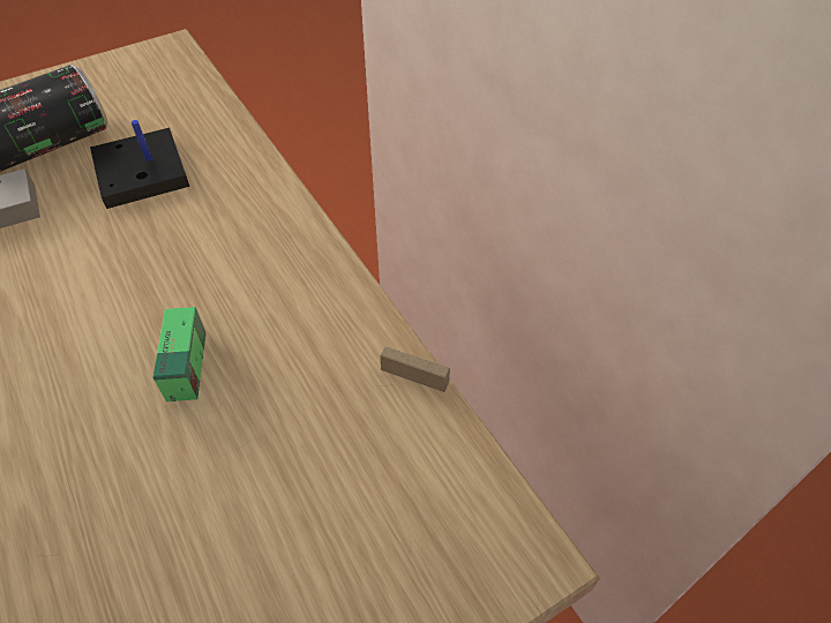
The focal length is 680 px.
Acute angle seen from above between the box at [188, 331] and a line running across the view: 85 deg
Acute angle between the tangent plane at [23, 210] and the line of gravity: 0 deg
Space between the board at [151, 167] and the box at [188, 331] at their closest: 17.2 centimeters
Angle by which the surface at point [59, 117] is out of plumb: 19 deg
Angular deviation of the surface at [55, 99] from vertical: 45 deg
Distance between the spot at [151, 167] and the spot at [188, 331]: 22.5 centimeters
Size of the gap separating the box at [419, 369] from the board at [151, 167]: 27.8 centimeters
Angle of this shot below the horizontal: 52 deg
